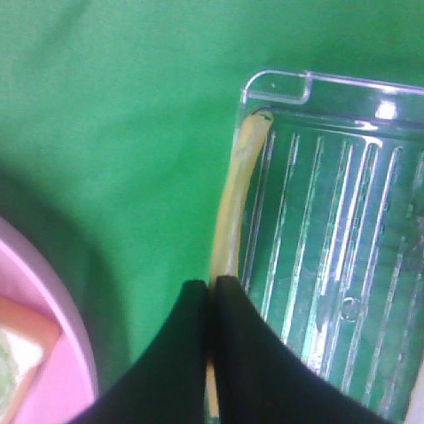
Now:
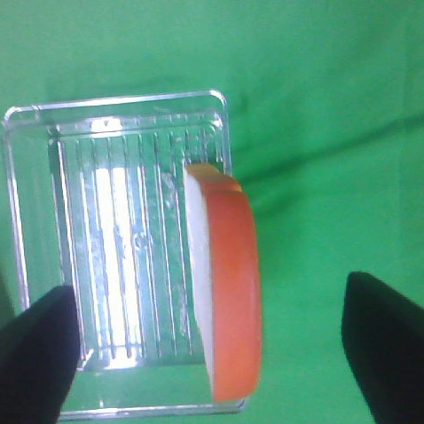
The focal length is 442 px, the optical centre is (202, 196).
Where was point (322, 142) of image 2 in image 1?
out of view
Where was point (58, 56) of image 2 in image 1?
out of view
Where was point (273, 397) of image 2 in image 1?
out of view
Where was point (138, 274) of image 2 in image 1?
[331, 356]
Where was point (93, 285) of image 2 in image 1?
hidden
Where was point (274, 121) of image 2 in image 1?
out of view
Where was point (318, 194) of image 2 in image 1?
out of view
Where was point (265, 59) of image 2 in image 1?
out of view
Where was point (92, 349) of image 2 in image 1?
out of view
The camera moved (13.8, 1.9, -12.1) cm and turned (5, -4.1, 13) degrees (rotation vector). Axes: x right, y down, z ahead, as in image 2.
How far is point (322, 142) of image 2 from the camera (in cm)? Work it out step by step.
Same point in image 1: out of view, so can't triangulate
Depth by eye ~ 30.2 cm
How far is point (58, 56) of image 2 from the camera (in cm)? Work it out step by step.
Same point in image 1: out of view, so can't triangulate
Depth by eye ~ 30.4 cm
